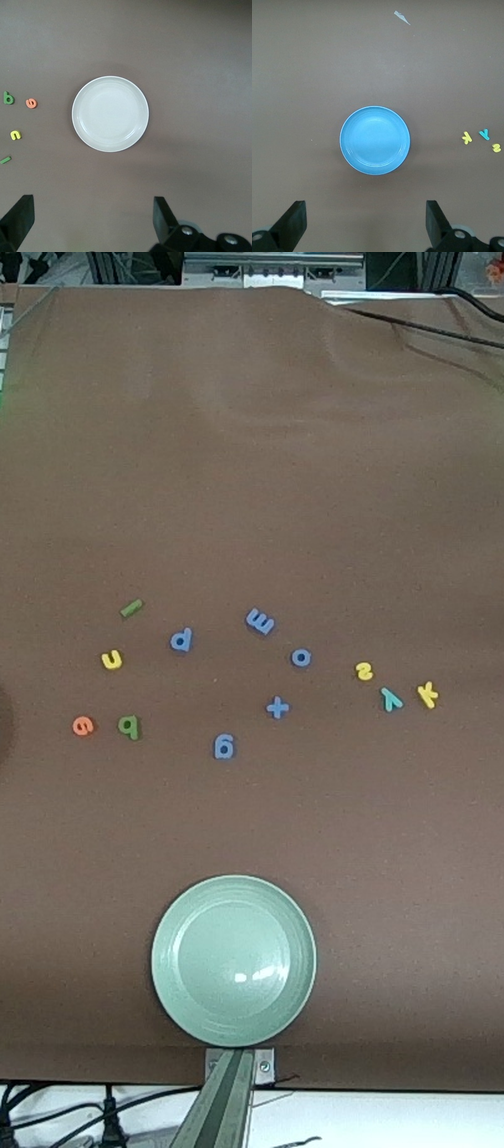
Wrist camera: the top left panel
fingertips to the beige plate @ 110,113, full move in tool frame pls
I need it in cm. right 1.9 centimetres, up 5.0 centimetres and forward 38.7 centimetres
